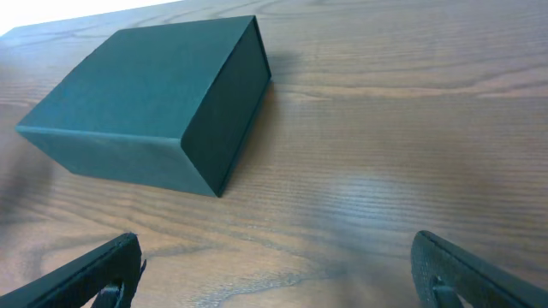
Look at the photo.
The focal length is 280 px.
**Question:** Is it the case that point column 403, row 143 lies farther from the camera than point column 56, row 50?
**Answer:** No.

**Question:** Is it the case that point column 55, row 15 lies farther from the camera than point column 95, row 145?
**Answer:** Yes.

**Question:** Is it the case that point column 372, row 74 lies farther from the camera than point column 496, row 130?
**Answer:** Yes.

